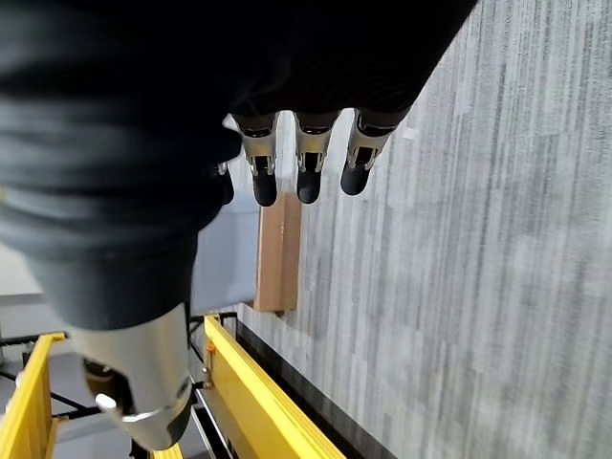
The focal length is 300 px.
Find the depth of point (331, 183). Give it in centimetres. Around 88.8 cm.
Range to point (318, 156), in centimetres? Around 14.7 cm.
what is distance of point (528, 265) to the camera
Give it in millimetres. Around 505 mm.
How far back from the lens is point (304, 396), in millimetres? Around 1057 mm.
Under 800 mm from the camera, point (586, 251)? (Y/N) Y.
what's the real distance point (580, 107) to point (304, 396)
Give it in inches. Around 40.6 in.
